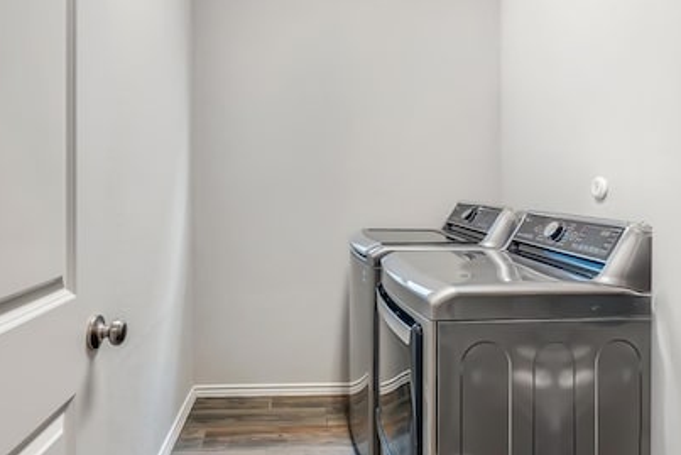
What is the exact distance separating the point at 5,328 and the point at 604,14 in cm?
184

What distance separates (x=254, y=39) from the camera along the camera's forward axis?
2.63 metres

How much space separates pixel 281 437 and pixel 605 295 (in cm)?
154

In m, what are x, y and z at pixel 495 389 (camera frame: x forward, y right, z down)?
(1.38, 0.39, 0.40)

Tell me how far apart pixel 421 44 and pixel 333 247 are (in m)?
1.16

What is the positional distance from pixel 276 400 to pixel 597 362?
1723mm

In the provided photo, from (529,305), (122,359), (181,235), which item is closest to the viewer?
(529,305)

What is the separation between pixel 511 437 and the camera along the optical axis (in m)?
1.39

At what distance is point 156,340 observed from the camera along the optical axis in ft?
6.70

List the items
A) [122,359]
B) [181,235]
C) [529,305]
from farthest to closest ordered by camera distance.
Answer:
[181,235]
[122,359]
[529,305]

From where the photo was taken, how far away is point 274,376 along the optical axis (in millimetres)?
2797

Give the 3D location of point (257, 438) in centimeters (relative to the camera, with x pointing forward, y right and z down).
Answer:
(237, -36, 91)

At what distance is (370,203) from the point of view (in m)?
2.76

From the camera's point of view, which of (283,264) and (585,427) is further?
(283,264)

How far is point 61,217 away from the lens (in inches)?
29.5

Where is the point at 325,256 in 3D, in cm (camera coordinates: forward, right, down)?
(277, -8, 14)

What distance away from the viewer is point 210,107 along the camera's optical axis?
2.64 m

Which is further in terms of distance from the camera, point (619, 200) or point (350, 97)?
point (350, 97)

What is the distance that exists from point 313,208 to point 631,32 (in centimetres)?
162

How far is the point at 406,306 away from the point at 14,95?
117cm

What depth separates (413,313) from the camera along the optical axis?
1.49m

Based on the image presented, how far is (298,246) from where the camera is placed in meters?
2.76

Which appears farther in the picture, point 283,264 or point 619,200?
point 283,264
